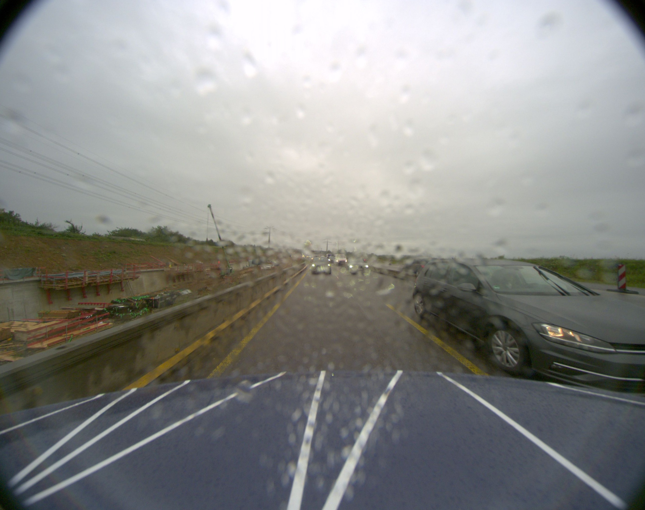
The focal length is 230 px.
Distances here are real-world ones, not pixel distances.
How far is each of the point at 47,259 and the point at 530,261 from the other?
2383 inches

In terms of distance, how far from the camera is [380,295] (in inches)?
373

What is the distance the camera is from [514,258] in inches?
1161

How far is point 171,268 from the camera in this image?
1814 inches

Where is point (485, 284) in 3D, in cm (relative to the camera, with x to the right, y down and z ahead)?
(343, 56, 482)

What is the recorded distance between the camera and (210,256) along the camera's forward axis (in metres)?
76.6

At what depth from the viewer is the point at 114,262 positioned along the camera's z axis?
40121mm

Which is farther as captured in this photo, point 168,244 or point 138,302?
point 168,244

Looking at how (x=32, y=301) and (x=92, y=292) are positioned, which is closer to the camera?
(x=32, y=301)

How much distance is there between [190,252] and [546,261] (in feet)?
253

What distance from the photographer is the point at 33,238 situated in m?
33.8

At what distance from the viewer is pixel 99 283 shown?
3066 cm

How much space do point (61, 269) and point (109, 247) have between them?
14474 millimetres

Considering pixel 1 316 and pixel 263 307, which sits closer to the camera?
pixel 263 307

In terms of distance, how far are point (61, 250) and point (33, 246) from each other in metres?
2.90

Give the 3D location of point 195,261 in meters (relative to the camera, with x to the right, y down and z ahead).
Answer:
(-36.39, 1.04, 64.18)

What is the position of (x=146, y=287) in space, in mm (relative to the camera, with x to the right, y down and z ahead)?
(-32278, 5528, 41253)

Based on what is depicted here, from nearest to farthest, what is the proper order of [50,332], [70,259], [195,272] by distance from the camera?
[50,332]
[70,259]
[195,272]

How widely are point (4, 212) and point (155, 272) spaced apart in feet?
122

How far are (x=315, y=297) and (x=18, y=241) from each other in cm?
4780

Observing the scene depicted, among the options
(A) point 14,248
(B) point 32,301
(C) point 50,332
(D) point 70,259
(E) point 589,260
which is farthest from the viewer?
(D) point 70,259

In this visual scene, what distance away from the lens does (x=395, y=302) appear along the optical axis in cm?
794

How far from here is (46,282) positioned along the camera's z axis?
2678 centimetres
